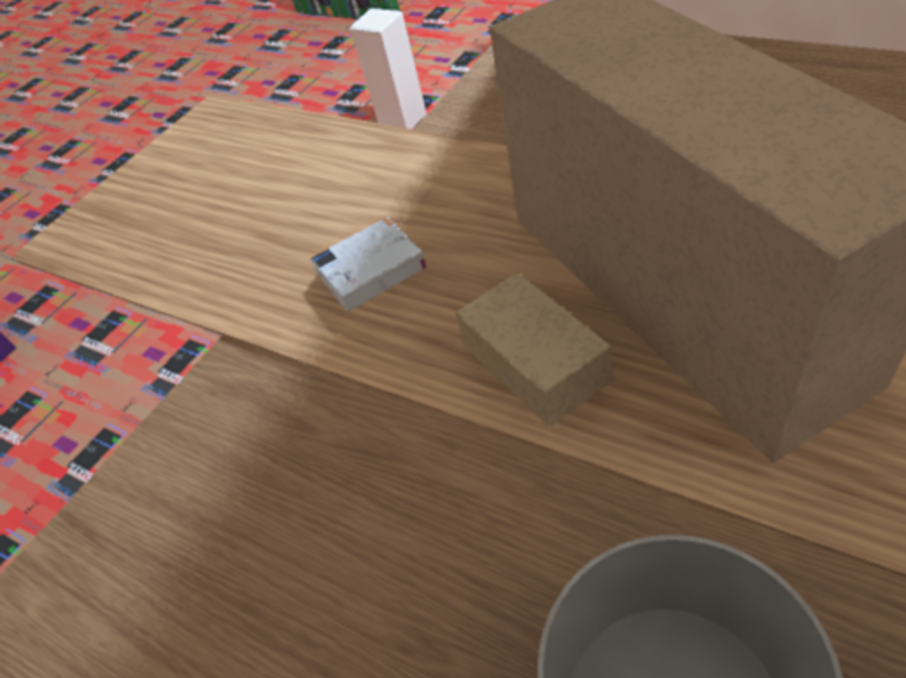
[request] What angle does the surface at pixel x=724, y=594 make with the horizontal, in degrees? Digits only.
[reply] 85
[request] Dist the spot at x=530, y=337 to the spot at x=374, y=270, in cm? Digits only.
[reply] 11.5
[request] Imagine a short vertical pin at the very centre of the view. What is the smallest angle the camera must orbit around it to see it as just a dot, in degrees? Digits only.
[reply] 43
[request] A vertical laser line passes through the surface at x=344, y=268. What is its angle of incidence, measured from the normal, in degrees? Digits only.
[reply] 0
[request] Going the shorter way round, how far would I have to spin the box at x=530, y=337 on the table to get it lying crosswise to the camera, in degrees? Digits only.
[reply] 55
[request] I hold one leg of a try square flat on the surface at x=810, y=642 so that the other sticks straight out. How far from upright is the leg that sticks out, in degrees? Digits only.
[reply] 89
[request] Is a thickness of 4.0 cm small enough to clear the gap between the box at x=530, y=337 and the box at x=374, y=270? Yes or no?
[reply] yes
